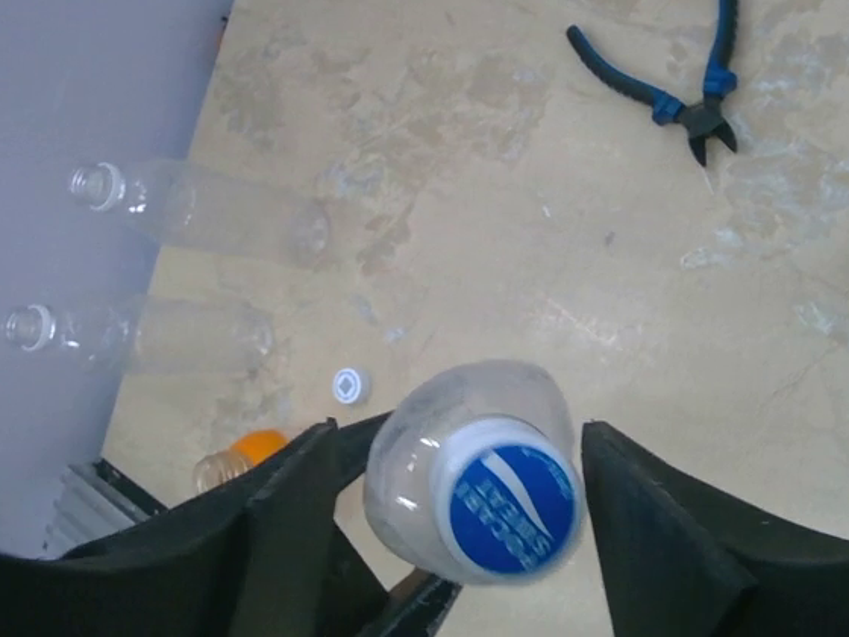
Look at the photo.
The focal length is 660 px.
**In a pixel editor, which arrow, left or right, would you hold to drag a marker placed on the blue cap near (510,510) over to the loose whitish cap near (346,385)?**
Left

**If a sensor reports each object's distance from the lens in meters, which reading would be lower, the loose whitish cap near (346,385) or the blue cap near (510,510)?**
The blue cap

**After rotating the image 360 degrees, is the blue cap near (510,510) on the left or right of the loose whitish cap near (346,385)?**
Right

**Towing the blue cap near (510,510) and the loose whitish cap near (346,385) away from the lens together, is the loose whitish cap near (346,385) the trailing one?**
No

